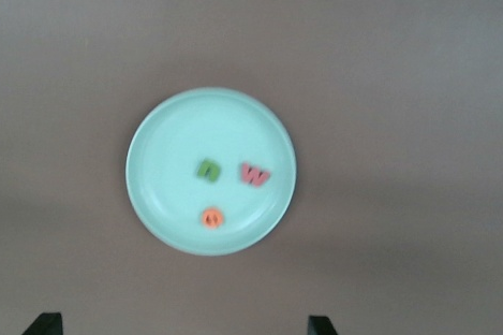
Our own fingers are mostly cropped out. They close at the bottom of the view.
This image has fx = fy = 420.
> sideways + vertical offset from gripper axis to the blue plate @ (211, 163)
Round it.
Right 1 centimeter and up 3 centimeters.
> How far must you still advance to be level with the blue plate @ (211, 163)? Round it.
Around 34 centimeters.
